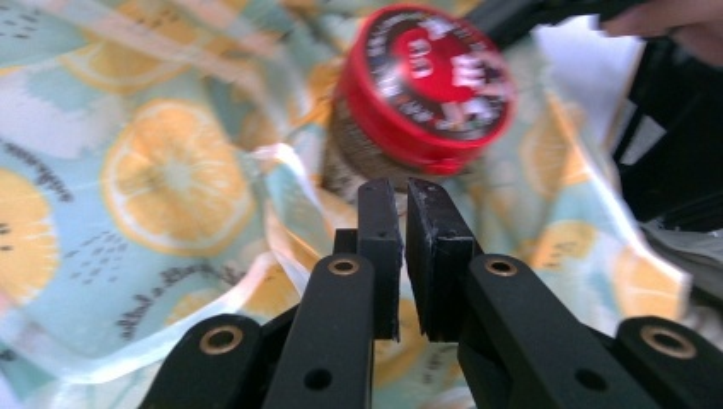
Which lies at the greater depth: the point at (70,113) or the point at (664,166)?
the point at (664,166)
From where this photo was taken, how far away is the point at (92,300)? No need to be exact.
around 0.14 m
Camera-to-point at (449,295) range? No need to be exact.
around 0.08 m
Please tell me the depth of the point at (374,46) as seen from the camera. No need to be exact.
around 0.13 m
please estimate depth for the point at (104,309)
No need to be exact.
around 0.14 m
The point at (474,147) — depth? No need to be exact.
around 0.13 m
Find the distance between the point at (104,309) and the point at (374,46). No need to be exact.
around 0.14 m
